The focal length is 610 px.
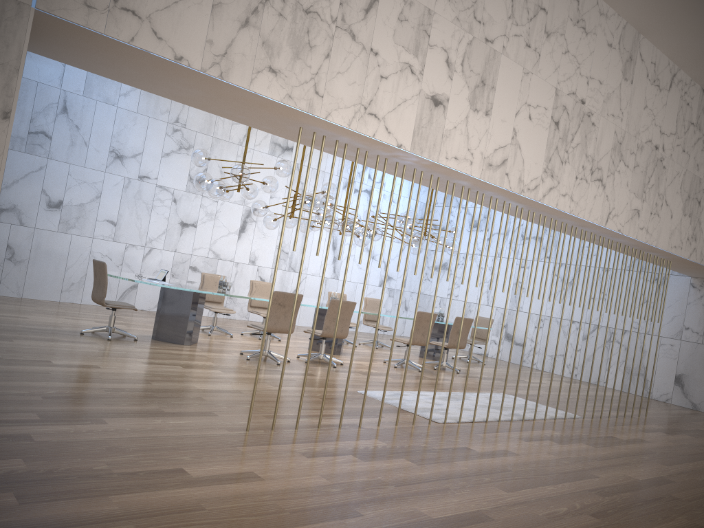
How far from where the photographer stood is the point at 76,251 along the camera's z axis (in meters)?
11.2

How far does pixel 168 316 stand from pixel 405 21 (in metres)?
5.39

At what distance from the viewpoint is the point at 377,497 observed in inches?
151

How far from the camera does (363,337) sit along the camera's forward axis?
14415 millimetres

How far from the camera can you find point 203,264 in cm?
1286

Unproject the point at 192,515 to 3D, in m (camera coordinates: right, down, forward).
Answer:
(-0.81, 1.28, 3.11)

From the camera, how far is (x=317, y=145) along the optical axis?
570 cm

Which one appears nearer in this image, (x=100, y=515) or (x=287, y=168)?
(x=100, y=515)

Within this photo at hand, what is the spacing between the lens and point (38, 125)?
418 inches

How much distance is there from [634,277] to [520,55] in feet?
26.7

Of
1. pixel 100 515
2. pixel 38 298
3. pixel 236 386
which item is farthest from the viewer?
pixel 38 298

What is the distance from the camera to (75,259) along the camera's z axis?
11.2 meters

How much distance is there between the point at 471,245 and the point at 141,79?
12525 millimetres

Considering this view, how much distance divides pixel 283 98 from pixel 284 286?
1000 cm

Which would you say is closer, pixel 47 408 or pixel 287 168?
pixel 47 408

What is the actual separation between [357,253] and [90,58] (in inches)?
458

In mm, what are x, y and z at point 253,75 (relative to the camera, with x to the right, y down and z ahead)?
(-689, -1313, 4257)

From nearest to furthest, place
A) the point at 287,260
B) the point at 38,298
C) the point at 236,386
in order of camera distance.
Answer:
1. the point at 236,386
2. the point at 38,298
3. the point at 287,260

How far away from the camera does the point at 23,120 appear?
10.4 metres

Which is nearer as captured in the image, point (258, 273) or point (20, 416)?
point (20, 416)

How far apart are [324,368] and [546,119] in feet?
14.7

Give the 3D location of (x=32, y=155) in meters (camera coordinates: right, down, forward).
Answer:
(-5.55, -1.88, 10.60)

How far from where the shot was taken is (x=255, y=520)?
3.17m
